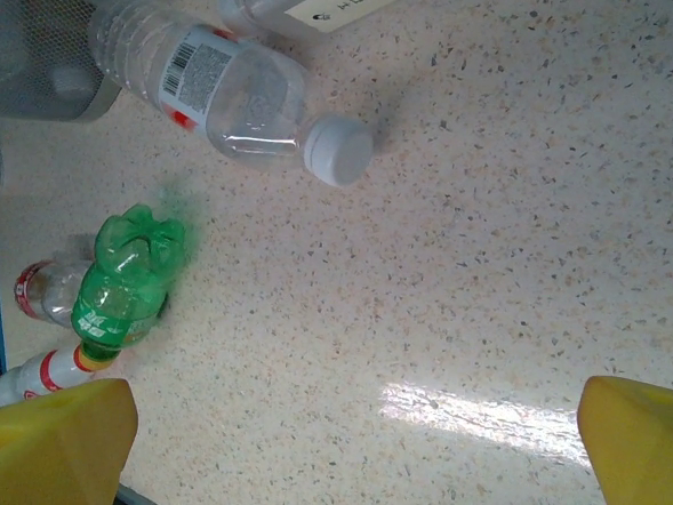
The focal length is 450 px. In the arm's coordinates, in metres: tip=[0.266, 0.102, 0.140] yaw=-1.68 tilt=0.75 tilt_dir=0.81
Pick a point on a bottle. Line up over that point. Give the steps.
Bottle: pixel (241, 94)
Spot straight below the gripper: (529, 304)
Gap right in the image ≈ -0.117 m
Gap up in the image ≈ 0.100 m
Image right, in the arm's axes = (cos(yaw), sin(yaw)) = (cos(-1.68), sin(-1.68)) = (-0.109, -0.994)
Image up, in the arm's axes = (-sin(yaw), cos(yaw)) = (0.994, -0.109)
Move = gap right × image right + gap up × image up = -0.117 × (-0.109, -0.994) + 0.100 × (0.994, -0.109) = (0.112, 0.105) m
Goal = tip + move = (0.266, 0.102) + (0.112, 0.105) = (0.378, 0.207) m
Distance to move = √(0.112² + 0.105²) = 0.154 m
Lined up to begin with (within 0.02 m)? 0.154 ≥ 0.02, so no
